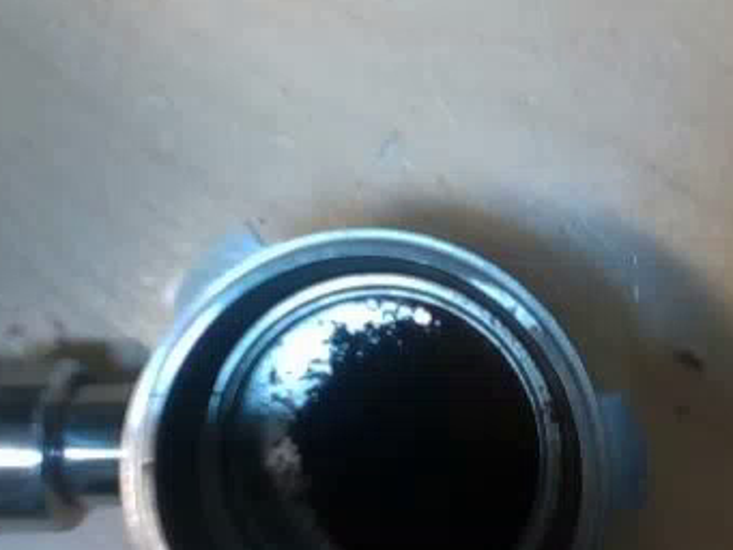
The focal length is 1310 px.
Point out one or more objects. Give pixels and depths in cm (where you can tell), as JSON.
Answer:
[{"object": "lug", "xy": [617, 435]}, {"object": "steel collar", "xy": [22, 443], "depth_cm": 18.1}]

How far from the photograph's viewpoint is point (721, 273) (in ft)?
0.604

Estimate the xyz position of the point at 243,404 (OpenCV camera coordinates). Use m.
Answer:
(-0.017, 0.018, 0.177)

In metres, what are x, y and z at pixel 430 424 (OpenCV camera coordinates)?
(0.009, 0.020, 0.174)

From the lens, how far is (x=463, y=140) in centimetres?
19.1

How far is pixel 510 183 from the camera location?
0.190 metres

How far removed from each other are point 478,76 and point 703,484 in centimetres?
6.6

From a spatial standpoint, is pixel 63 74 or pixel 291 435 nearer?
pixel 291 435

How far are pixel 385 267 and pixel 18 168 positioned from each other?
0.070 metres

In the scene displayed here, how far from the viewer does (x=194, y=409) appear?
169mm

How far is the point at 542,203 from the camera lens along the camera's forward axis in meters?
0.189

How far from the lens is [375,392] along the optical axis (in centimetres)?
17.6

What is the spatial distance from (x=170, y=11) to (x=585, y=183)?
67mm

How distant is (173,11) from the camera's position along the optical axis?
7.85 inches

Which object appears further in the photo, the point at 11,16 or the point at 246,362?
the point at 11,16

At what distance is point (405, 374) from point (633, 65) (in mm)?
54

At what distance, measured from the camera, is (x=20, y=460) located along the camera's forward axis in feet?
0.595
